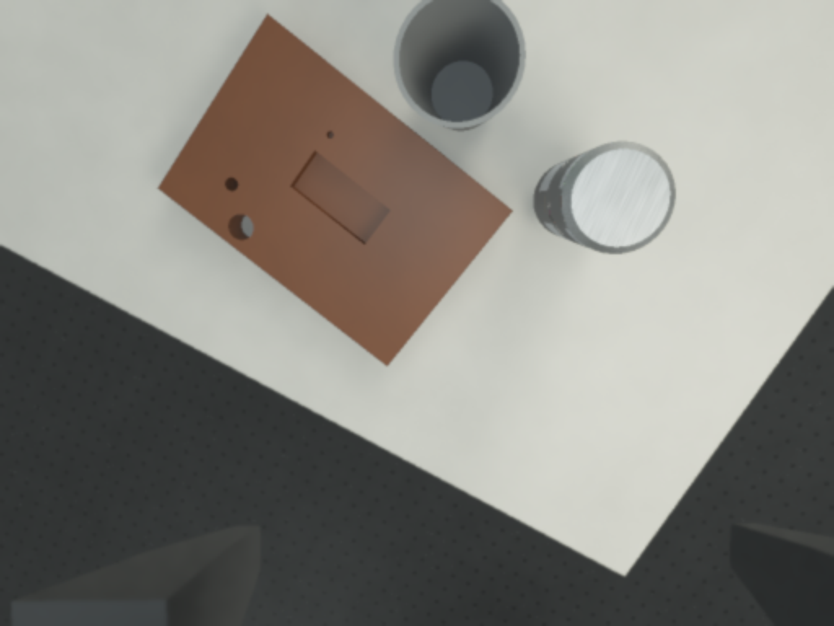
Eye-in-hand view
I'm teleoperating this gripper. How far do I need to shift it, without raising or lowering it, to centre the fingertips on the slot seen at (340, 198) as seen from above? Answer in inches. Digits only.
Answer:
5
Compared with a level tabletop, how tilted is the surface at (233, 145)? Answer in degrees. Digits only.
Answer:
0
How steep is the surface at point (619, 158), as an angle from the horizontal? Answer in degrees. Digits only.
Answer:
1
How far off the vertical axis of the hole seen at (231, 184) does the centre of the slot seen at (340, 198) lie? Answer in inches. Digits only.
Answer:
3
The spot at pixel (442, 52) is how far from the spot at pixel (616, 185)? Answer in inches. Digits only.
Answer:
6
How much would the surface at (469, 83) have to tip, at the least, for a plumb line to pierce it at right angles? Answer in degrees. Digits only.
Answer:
0
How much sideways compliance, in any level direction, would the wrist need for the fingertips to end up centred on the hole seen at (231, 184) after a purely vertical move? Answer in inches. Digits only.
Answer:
8
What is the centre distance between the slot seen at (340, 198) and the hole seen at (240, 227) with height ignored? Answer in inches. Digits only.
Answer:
3
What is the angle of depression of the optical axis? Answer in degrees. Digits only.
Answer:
77
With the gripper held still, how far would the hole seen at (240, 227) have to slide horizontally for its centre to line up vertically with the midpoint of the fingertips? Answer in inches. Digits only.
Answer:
7
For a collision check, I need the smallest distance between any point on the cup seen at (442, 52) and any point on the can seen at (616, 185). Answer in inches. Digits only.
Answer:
2
